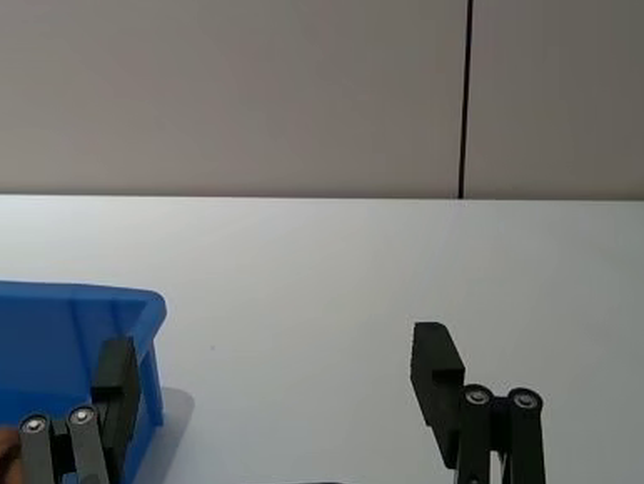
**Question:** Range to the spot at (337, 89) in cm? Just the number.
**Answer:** 56.7

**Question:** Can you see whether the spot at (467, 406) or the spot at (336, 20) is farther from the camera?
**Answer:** spot at (336, 20)

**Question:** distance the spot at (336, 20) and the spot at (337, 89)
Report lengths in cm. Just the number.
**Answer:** 5.9

